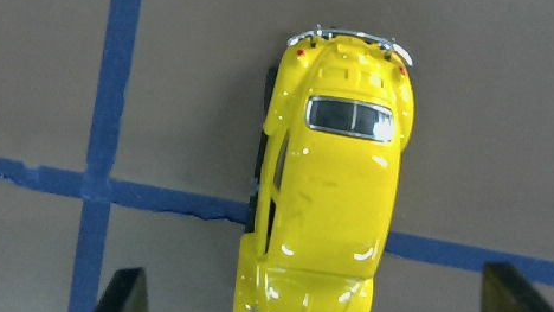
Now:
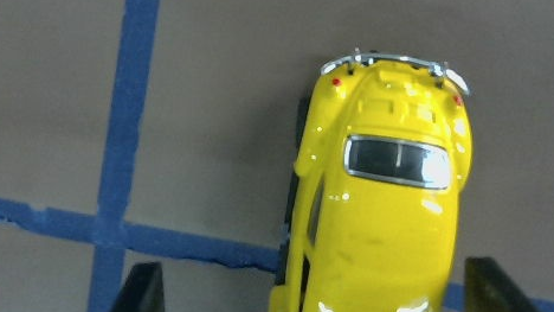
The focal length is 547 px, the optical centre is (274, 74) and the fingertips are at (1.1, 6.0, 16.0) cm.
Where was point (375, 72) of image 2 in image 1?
[334, 45]
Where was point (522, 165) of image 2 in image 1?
[457, 129]
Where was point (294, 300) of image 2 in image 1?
[261, 240]
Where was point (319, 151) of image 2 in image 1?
[284, 112]
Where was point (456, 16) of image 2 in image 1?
out of view
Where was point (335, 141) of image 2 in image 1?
[298, 103]
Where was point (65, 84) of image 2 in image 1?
[58, 55]
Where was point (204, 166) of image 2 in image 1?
[182, 129]
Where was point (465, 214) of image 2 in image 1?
[407, 170]
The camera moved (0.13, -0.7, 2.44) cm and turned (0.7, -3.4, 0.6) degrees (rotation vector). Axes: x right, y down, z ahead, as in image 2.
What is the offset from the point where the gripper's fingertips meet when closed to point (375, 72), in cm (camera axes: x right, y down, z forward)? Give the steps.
In image 1: (334, 45)
Lens distortion: small
Without the rotation = (334, 45) rotated by (-0.7, 3.4, -0.6) degrees = (367, 51)
Shift in y = 51 - 72 = -21 px
Pixels from centre = 51 - 74 = -23 px
Depth = (focal length * move down - pixels from centre * move ahead) / shift = (547 * (-0.7) - (-23) * 2.44) / (-21) = (-382.9 - (-56.12)) / (-21) = -326.78 / (-21) = 15.6 cm
Right of the camera = (x - centre x) * depth / focal length = (375 - 274) * 15.6 / 547 = 2.9 cm
Down from the camera = (y - centre y) * depth / focal length = (72 - 74) * 15.6 / 547 = -0.1 cm
From the fingertips = (right, down, depth) - fingertips = (2.9, -0.1, 15.6) - (1.1, 6.0, 16.0) = (1.8, -6.1, -0.4) cm
Would closing now pinch that exact spot? no
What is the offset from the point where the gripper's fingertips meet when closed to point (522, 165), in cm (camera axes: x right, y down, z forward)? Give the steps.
In image 1: (457, 129)
Lens distortion: small
Without the rotation = (457, 129) rotated by (-0.7, 3.4, -0.6) degrees = (495, 135)
Shift in y = 135 - 165 = -30 px
Pixels from centre = 135 - 74 = 61 px
Depth = (focal length * move down - pixels from centre * move ahead) / shift = (547 * (-0.7) - 61 * 2.44) / (-30) = (-382.9 - 148.84) / (-30) = -531.74 / (-30) = 17.7 cm
Right of the camera = (x - centre x) * depth / focal length = (522 - 274) * 17.7 / 547 = 8.0 cm
Down from the camera = (y - centre y) * depth / focal length = (165 - 74) * 17.7 / 547 = 2.9 cm
From the fingertips = (right, down, depth) - fingertips = (8.0, 2.9, 17.7) - (1.1, 6.0, 16.0) = (6.9, -3.1, 1.7) cm
Would closing now pinch that exact spot? no
